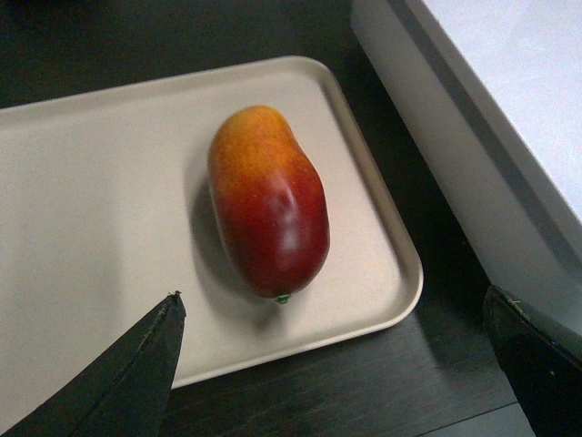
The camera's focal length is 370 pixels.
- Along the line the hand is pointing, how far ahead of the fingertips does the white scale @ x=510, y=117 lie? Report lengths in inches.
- 3.4 in
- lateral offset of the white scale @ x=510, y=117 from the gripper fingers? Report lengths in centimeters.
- 8.4 cm to the right
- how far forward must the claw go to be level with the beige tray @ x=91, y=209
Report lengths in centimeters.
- 13.7 cm
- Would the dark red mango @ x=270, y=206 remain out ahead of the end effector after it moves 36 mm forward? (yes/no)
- Yes
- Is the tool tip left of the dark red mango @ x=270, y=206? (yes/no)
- No
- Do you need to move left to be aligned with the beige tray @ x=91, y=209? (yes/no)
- Yes
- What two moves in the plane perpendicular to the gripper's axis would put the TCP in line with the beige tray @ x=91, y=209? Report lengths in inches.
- 5.7 in to the left, 1.6 in down
